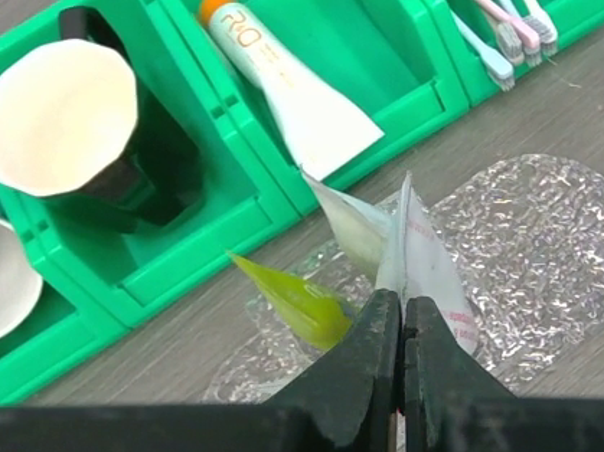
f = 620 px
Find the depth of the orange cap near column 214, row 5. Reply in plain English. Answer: Relative to the camera, the orange cap near column 214, row 5 sits at a depth of 0.429 m.
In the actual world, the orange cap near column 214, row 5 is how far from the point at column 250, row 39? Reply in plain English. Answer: Going straight from the orange cap near column 214, row 5 to the point at column 250, row 39 covers 0.052 m.
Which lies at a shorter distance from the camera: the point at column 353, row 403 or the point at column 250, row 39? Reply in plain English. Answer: Out of the point at column 353, row 403 and the point at column 250, row 39, closest to the camera is the point at column 353, row 403.
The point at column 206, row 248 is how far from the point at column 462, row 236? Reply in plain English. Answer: The real-world distance between the point at column 462, row 236 and the point at column 206, row 248 is approximately 0.151 m.
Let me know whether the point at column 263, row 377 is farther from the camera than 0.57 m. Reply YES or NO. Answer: NO
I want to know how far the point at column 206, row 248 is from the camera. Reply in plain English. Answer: The point at column 206, row 248 sits 0.373 m from the camera.
